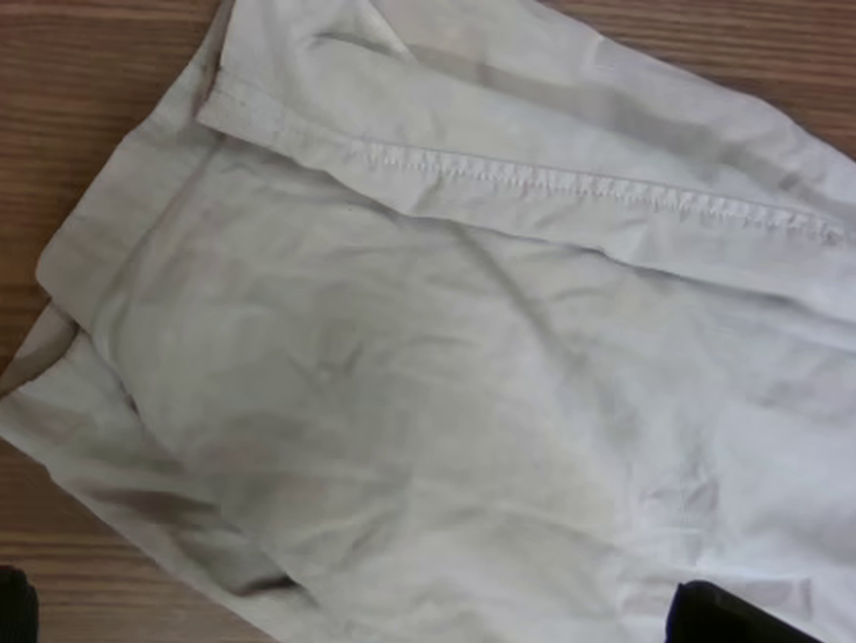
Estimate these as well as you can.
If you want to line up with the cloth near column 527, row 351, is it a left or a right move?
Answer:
Right.
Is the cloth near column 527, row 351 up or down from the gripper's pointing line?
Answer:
Down.
